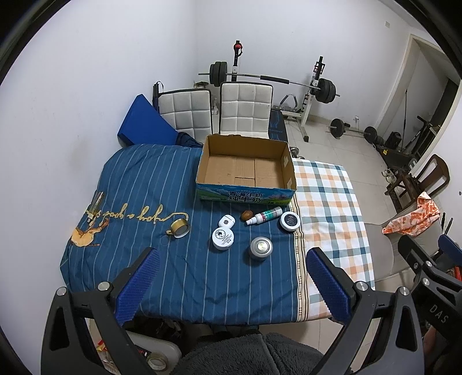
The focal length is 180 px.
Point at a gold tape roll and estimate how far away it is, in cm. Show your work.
Position in the image: (179, 227)
Edges: (172, 235), (187, 221)
Size in pixels = √((187 - 172)² + (235 - 221)²) = 21 px
Actual size ≈ 6.5 cm
Distance = focal length · actual size / size in pixels = 180 · 6.5 / 21 = 55.7 cm
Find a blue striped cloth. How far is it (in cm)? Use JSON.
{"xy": [144, 202], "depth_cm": 61.4}
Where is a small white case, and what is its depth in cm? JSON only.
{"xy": [227, 222], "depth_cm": 57.7}
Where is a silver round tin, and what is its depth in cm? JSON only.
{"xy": [261, 247], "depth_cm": 50.8}
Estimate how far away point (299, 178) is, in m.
0.725
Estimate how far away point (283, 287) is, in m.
0.477
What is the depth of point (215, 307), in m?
0.437
